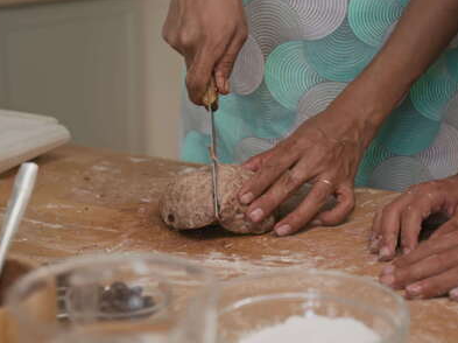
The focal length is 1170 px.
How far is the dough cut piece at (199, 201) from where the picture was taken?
The dough cut piece at (199, 201) sits about 137.5cm away.
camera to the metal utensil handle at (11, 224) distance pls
I'd say 104.0cm.
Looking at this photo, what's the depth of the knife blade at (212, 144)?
142.7cm from the camera.
